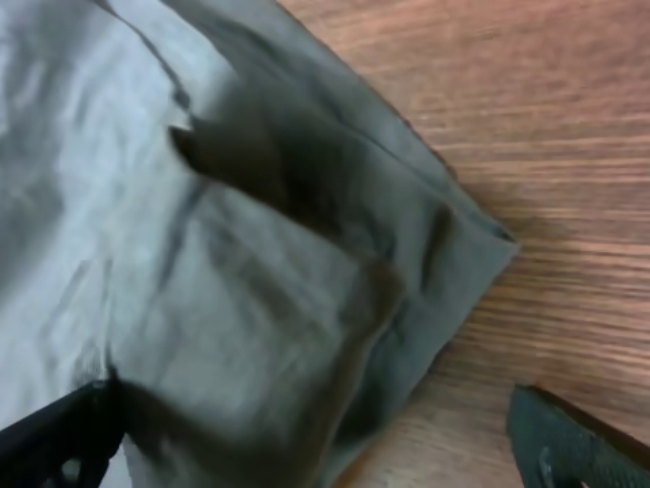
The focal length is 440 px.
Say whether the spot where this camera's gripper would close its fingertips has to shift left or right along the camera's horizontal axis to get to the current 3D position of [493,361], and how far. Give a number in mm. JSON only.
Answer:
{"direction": "right", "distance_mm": 46}

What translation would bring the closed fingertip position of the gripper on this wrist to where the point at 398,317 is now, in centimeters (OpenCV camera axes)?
(2.3, -1.4, 2.8)

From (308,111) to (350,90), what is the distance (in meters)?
0.014

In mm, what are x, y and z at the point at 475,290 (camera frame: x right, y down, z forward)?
(40, 12, 116)

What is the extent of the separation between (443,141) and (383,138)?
0.66 inches

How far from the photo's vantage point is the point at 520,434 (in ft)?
0.302

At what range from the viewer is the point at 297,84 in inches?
5.43

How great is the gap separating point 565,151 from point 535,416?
64 millimetres

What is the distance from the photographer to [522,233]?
0.114m

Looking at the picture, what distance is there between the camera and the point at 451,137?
12.3 cm

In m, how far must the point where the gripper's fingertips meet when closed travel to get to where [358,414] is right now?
0.038

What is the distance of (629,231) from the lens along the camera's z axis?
0.338 ft

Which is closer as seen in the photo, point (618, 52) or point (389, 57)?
point (618, 52)

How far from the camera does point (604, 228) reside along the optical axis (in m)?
0.105

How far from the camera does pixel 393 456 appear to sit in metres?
0.128

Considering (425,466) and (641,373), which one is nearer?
(641,373)

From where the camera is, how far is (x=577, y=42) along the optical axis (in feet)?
0.357

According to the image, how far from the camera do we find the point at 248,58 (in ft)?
0.466

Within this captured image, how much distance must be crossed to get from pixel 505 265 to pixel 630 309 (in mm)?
28

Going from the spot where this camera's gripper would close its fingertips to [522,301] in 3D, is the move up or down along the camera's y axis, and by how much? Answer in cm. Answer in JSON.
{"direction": "up", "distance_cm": 2.0}

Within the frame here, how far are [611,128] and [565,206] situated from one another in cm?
2.1

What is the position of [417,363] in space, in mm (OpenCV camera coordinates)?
(26, 33, 123)

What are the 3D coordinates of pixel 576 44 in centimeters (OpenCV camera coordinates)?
(6.2, -4.9, 10.9)

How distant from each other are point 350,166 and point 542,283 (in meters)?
0.060

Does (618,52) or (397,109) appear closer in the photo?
(618,52)
